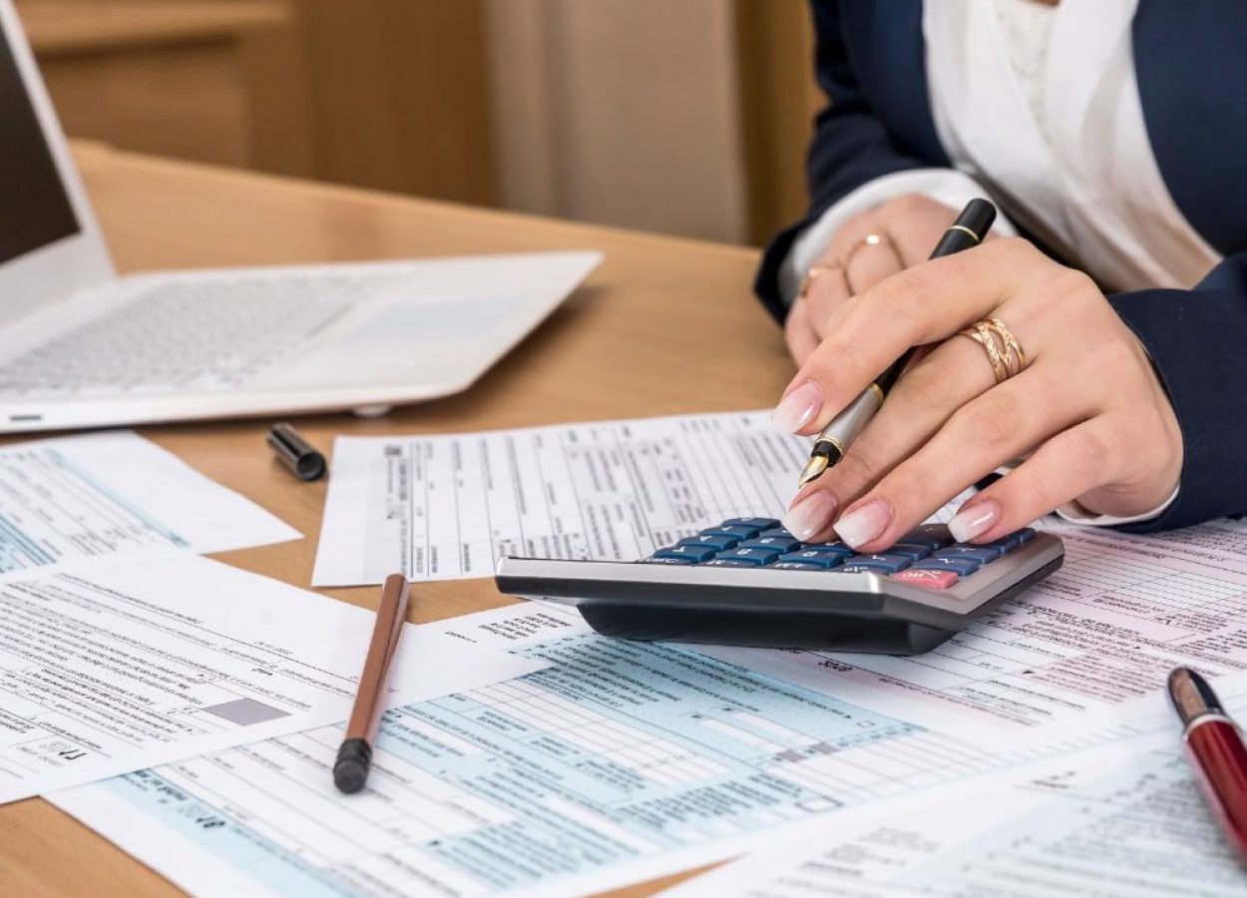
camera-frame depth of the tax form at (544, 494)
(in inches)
41.8 inches
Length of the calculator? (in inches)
7.3 inches
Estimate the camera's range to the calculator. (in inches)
31.4 inches
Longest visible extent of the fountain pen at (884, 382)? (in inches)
4.8 inches
